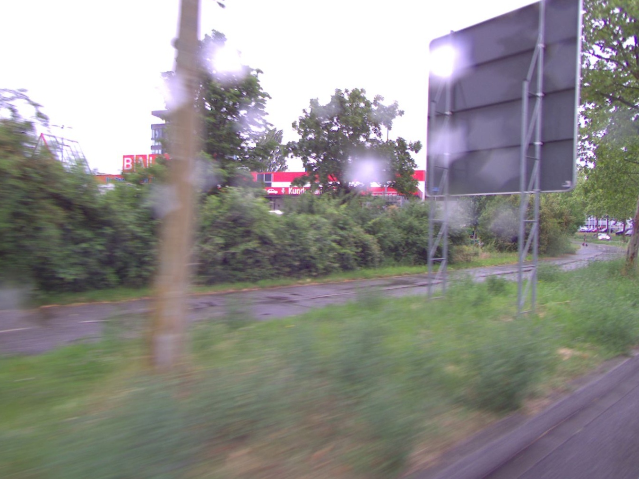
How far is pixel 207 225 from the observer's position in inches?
455

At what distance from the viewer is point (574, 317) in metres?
7.05

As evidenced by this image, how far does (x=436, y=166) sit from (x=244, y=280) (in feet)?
18.5

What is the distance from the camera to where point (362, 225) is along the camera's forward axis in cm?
1754

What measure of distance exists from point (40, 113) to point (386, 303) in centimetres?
790

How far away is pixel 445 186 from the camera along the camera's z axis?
374 inches

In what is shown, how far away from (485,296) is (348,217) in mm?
7809

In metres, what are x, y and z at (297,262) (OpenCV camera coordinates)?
(-0.63, 0.64, 13.22)

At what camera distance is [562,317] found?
287 inches

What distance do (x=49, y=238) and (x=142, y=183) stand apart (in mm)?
3733

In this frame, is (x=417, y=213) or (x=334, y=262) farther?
(x=417, y=213)

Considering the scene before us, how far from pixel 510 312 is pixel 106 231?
26.1 ft

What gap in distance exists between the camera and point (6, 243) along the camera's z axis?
26.0ft

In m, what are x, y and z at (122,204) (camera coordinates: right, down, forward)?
(-4.56, -0.77, 10.57)

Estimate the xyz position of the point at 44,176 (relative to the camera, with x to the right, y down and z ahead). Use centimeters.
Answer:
(-537, -117, 882)

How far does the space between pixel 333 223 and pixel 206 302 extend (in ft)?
24.2

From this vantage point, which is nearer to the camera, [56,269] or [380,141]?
[56,269]

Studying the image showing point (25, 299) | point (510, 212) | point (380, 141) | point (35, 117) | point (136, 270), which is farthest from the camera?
point (510, 212)

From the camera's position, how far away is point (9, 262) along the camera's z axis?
8108 millimetres

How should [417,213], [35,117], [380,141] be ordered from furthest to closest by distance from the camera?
[380,141], [417,213], [35,117]

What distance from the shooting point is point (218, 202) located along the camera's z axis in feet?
41.5

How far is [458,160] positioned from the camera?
30.4 feet

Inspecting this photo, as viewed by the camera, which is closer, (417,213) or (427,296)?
(427,296)
